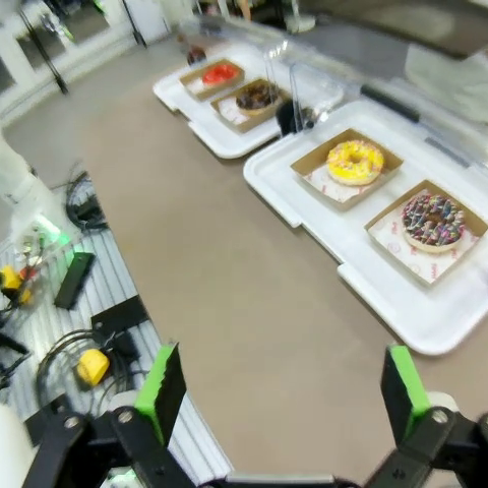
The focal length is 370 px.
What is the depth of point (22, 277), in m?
0.79
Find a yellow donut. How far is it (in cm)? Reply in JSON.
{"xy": [356, 162], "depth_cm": 59.0}
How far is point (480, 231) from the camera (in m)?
0.47
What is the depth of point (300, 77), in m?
0.81
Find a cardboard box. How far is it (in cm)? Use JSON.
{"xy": [425, 266], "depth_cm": 47.9}
